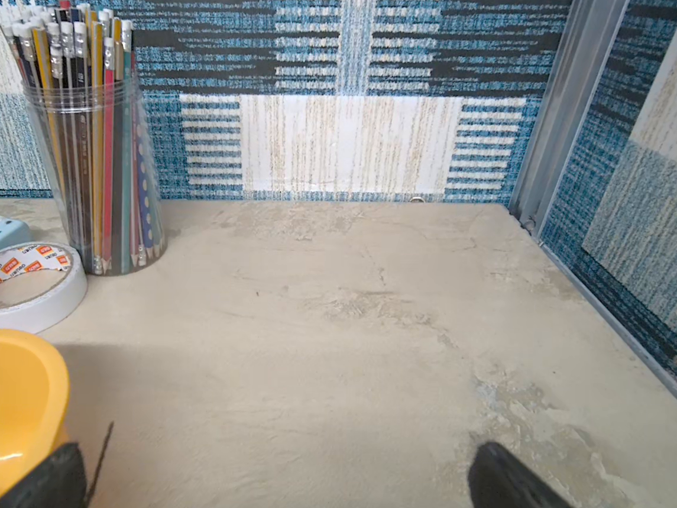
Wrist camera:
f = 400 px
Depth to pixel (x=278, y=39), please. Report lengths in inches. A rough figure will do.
That's 17 in.
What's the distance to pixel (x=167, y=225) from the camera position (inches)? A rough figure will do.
It's 16 in away.
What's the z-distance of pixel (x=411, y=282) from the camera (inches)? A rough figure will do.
Roughly 14 in.
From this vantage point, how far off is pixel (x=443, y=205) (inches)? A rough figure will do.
Somewhere near 19 in.
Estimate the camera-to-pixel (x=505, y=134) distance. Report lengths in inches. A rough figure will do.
The camera is 20 in from pixel (x=505, y=134).
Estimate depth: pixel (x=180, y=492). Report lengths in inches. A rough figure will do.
Around 8 in.
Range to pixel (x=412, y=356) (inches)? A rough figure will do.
12 in from the camera.
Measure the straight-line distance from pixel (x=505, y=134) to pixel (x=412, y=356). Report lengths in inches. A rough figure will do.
About 13 in, straight-line.
